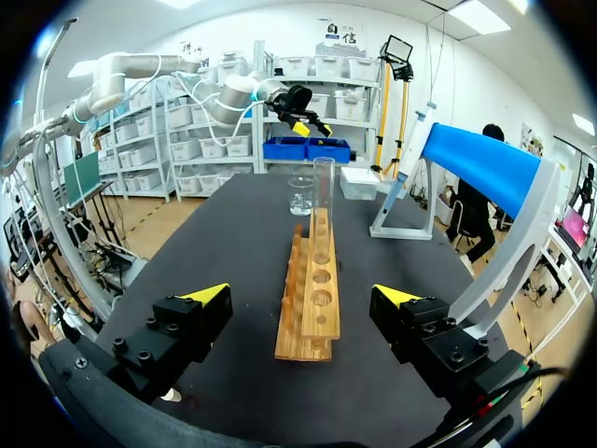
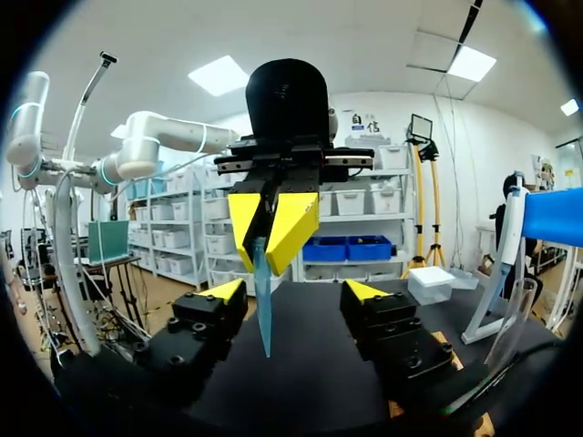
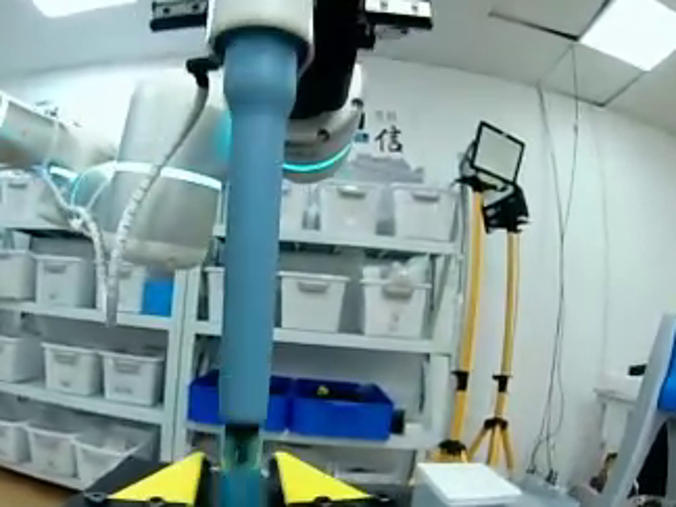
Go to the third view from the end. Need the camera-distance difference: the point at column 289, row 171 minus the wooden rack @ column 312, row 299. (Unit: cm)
197.4 centimetres
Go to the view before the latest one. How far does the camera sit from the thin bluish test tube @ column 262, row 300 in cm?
8.6 centimetres
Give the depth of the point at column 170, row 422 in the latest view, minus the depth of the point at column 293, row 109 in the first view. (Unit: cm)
117.7 centimetres
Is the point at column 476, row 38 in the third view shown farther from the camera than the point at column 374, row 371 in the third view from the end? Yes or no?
Yes
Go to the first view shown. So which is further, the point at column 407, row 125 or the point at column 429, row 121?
The point at column 407, row 125
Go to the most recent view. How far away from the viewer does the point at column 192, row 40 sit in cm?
239.1 centimetres
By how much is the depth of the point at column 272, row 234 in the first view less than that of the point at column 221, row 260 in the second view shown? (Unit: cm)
206.8 centimetres
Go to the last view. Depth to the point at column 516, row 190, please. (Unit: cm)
190.1 centimetres
